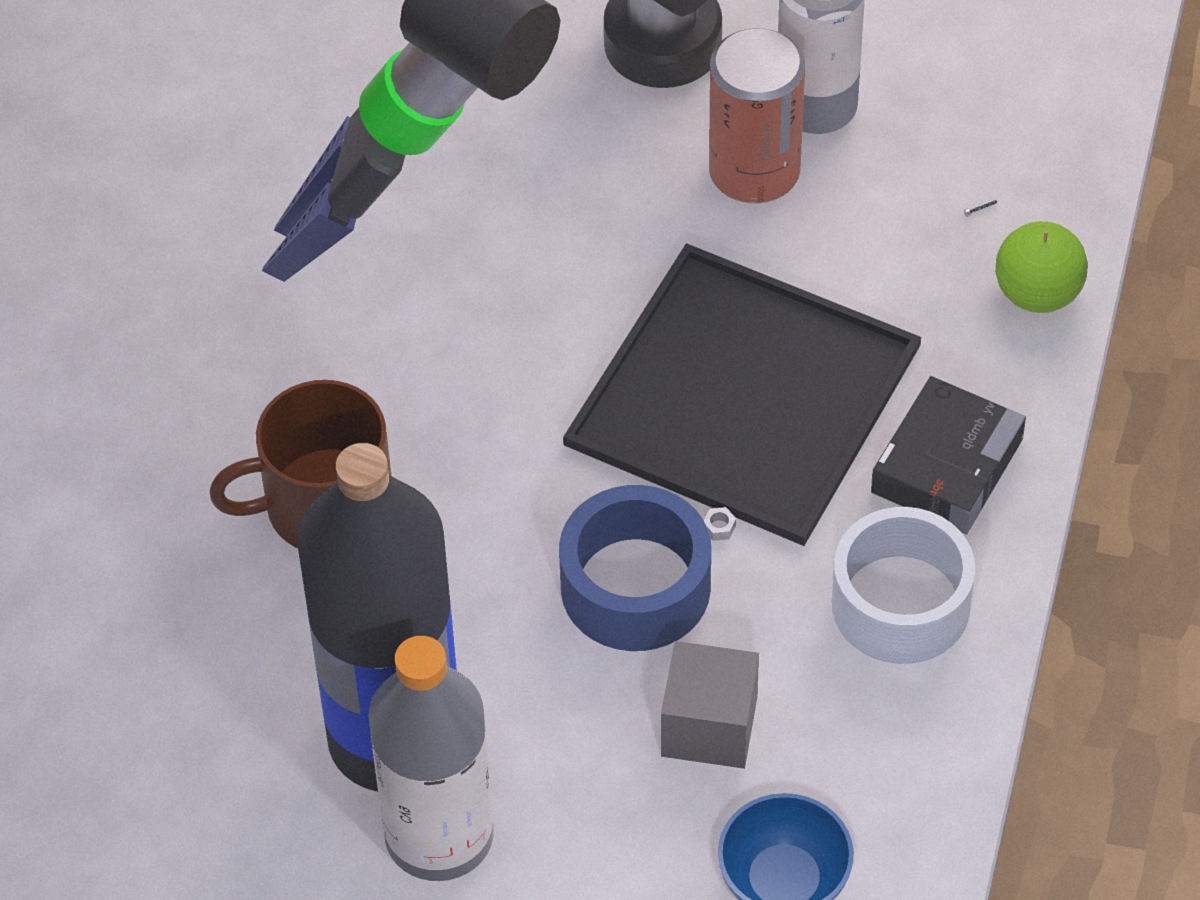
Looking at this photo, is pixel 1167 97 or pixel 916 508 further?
pixel 1167 97

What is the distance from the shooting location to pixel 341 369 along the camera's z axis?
2578 mm

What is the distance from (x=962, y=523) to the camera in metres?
2.483

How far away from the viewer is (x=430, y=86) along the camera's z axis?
2266mm

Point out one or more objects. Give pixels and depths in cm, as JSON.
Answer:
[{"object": "can", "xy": [756, 115], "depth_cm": 256.9}]

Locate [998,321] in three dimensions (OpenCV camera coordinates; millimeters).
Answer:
(279, -90, 2592)

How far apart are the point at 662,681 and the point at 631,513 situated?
11.7cm

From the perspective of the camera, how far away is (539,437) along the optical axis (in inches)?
100.10

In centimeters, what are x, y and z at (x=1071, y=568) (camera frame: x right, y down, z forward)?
(40.8, 10.3, 321.0)

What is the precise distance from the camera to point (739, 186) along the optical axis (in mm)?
2637

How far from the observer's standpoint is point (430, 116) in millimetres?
2289

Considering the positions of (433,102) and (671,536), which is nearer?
(433,102)

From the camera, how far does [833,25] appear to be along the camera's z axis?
2586 millimetres

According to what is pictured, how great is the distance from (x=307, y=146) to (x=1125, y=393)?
939 millimetres

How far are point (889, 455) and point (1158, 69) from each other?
1.381 ft

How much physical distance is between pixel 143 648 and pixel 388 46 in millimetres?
540

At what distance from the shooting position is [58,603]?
247.2 centimetres

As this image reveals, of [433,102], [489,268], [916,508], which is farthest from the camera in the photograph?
[489,268]
